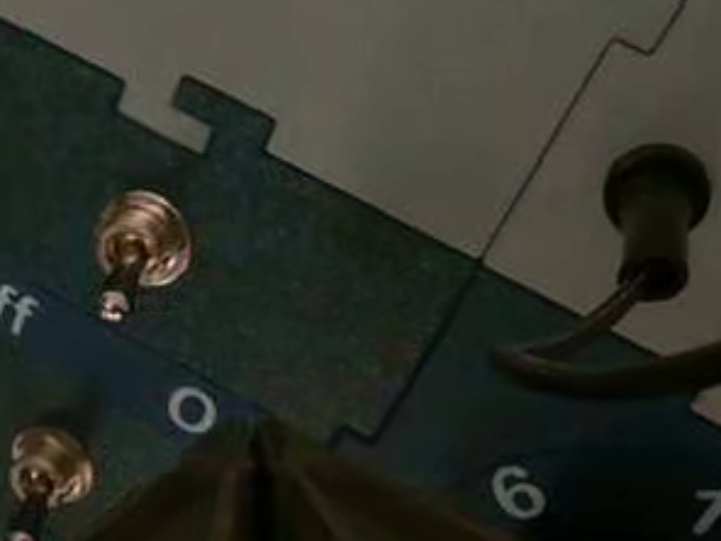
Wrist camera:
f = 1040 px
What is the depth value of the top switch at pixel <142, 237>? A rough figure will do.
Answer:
roughly 7 in
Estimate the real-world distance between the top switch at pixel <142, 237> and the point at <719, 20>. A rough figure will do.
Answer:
roughly 3 in
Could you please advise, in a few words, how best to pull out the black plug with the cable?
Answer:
Grip the plug body, not the cable.
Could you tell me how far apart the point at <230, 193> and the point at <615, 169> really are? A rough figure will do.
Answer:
roughly 2 in
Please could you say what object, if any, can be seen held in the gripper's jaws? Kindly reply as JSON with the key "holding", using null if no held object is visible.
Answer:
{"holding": null}
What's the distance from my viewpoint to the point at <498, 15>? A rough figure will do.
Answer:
roughly 6 in
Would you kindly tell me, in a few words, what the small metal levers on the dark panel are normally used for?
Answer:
Switching something on or off.
